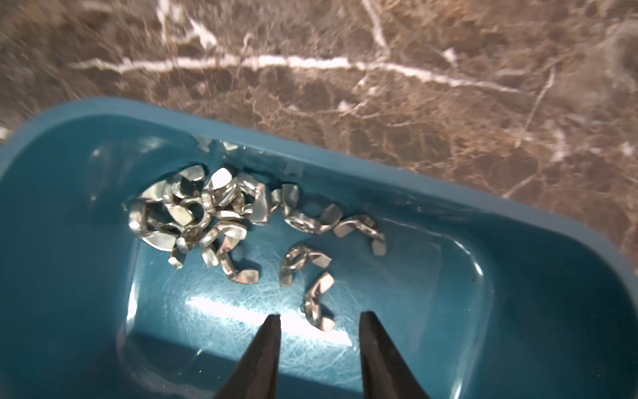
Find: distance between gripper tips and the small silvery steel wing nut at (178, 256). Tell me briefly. Looks like 92 mm.
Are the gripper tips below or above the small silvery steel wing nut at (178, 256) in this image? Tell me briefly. In the image, the gripper tips are below the small silvery steel wing nut at (178, 256).
